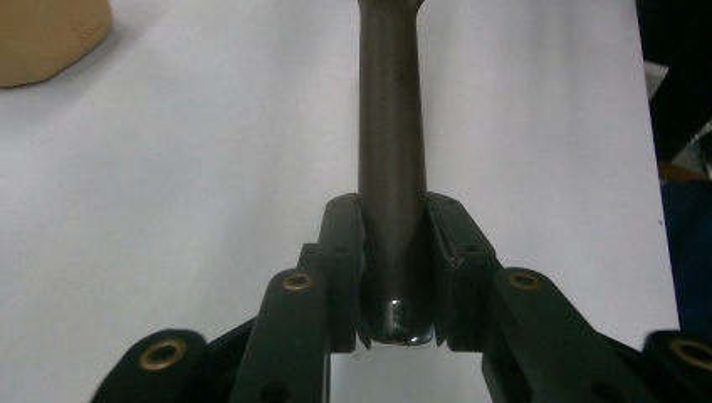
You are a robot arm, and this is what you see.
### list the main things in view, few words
gripper fingers, dark cylindrical rod, tan object, white surface

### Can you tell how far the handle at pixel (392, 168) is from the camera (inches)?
The handle at pixel (392, 168) sits 3.3 inches from the camera.

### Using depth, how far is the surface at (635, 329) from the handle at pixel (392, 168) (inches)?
The distance from the surface at (635, 329) to the handle at pixel (392, 168) is 5.7 inches.

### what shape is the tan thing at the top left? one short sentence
The visible part is a rounded shape with slightly angular edges, cut off by the frame.

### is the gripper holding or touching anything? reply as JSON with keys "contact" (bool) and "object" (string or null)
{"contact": true, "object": "dark grey-brown cylindrical rod with a shiny rounded end"}

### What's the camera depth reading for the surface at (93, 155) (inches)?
The camera sees the surface at (93, 155) at a depth of 6.5 inches.

